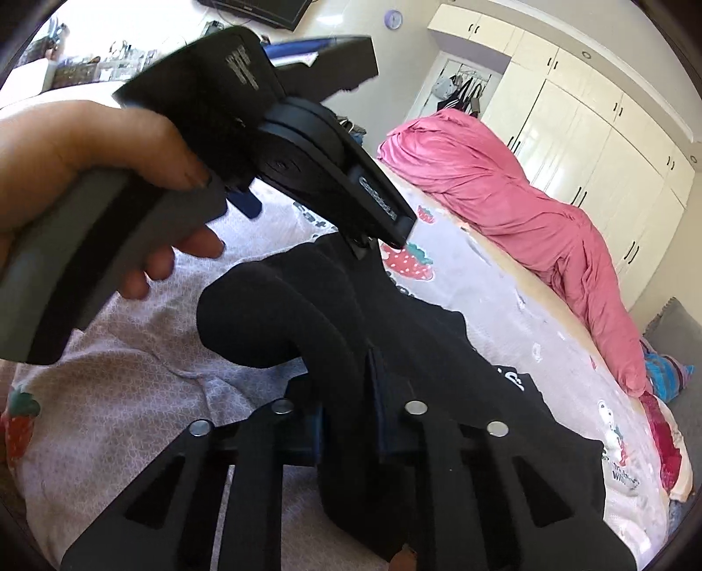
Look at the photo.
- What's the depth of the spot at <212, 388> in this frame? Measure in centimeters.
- The camera is 12.6 cm from the spot at <212, 388>.
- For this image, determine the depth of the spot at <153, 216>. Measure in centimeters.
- About 7.7 cm.
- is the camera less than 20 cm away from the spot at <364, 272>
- No.
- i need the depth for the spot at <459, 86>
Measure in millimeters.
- Somewhere near 2353 mm.
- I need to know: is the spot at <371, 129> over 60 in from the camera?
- Yes.
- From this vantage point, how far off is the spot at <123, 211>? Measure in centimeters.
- 6.4 cm or so.
